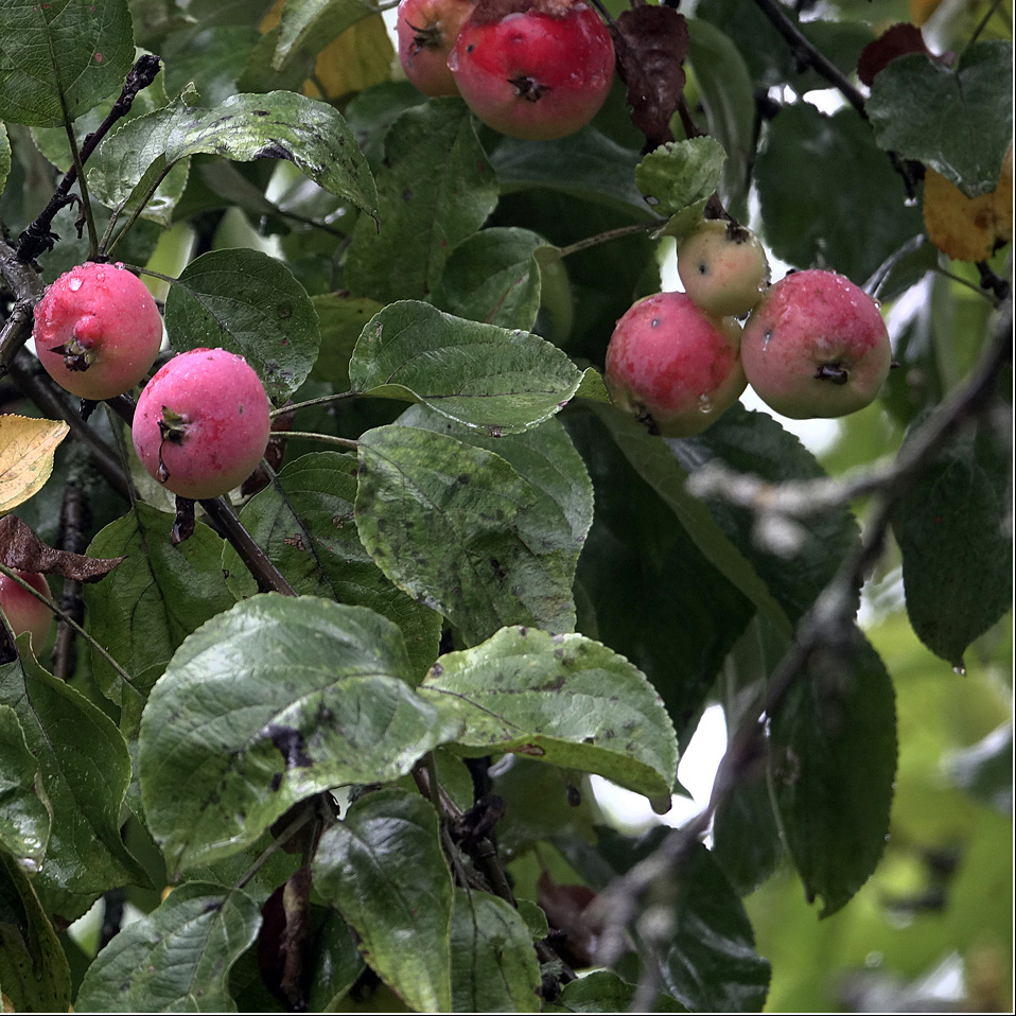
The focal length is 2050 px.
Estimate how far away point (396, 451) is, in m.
0.488
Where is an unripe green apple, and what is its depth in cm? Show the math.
Location: (722, 268)
Opposite edges: (699, 225), (749, 311)
Apparent size = sqrt((749 - 699)**2 + (311 - 225)**2) = 99 px
True size ~ 2.7 cm
Depth = focal length * true size / apparent size = 2050 * 2.7 / 99 = 55.9 cm
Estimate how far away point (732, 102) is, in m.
0.676
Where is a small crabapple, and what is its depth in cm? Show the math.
Location: (535, 64)
Opposite edges: (449, 57), (614, 70)
Apparent size = sqrt((614 - 449)**2 + (70 - 57)**2) = 166 px
True size ~ 4.6 cm
Depth = focal length * true size / apparent size = 2050 * 4.6 / 166 = 56.8 cm
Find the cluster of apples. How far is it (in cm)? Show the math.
Location: (725, 355)
Opposite edges: (609, 347), (886, 333)
Apparent size = sqrt((886 - 609)**2 + (347 - 333)**2) = 277 px
True size ~ 7.5 cm
Depth = focal length * true size / apparent size = 2050 * 7.5 / 277 = 55.5 cm
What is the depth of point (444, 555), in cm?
47.9
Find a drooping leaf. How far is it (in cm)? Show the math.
Location: (275, 721)
Opposite edges: (142, 796), (403, 646)
Apparent size = sqrt((403 - 142)**2 + (796 - 646)**2) = 301 px
True size ~ 6.2 cm
Depth = focal length * true size / apparent size = 2050 * 6.2 / 301 = 42.2 cm
